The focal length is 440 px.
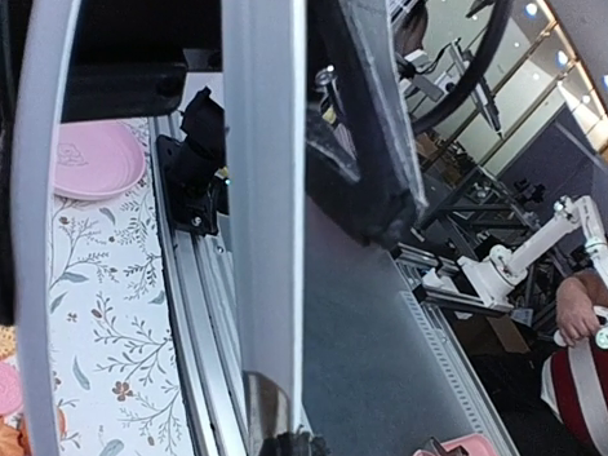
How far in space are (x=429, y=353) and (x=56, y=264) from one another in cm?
57.6

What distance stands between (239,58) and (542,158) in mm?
3901

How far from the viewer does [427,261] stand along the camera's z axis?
0.940 m

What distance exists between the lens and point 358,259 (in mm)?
776

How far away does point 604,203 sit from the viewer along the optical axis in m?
2.978

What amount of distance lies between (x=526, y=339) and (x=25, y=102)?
2678 mm

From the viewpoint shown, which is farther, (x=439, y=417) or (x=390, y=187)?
(x=439, y=417)

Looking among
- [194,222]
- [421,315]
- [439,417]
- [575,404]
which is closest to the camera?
[194,222]

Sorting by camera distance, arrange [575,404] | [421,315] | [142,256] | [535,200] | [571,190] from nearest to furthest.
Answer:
[142,256]
[421,315]
[575,404]
[571,190]
[535,200]

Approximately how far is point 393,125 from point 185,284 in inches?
16.93

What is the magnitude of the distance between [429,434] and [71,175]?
0.565 metres

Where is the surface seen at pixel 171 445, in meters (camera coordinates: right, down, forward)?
(-0.110, 0.181, 0.326)

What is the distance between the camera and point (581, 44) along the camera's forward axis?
4.132m

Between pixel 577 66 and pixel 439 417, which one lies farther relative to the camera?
pixel 577 66

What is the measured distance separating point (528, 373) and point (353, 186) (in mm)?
1073

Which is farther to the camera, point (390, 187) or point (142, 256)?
point (142, 256)

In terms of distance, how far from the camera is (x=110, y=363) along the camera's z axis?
13.60 inches

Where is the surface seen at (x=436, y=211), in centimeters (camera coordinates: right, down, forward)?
(122.3, -15.5, 393.1)

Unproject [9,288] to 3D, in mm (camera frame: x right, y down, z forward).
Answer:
(-42, 9, 53)

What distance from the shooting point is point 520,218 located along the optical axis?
318.6 cm

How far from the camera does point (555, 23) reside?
4.382 metres

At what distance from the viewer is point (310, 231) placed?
74.2 centimetres

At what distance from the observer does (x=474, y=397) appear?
0.680 meters
